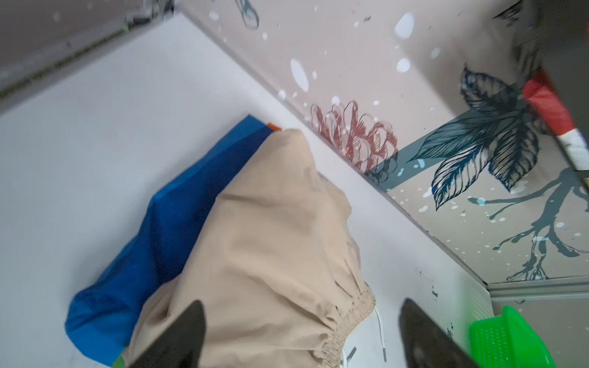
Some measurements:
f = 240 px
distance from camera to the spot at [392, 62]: 41.9 cm.
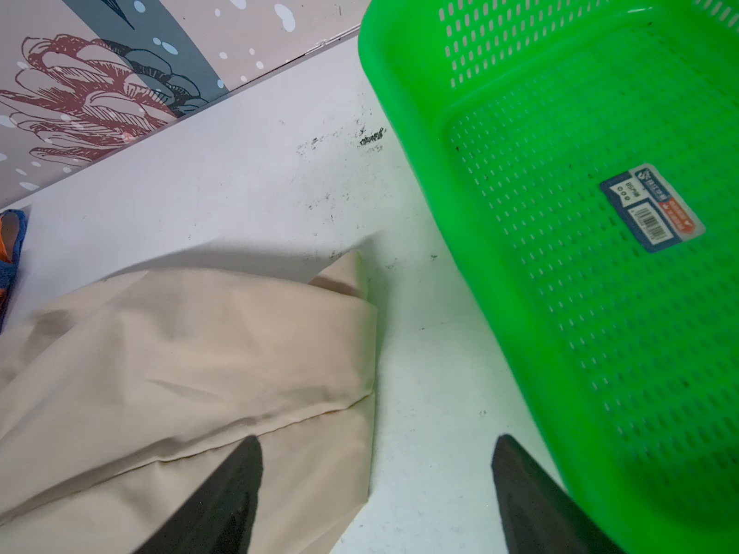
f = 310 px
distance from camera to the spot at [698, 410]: 16.1 cm.
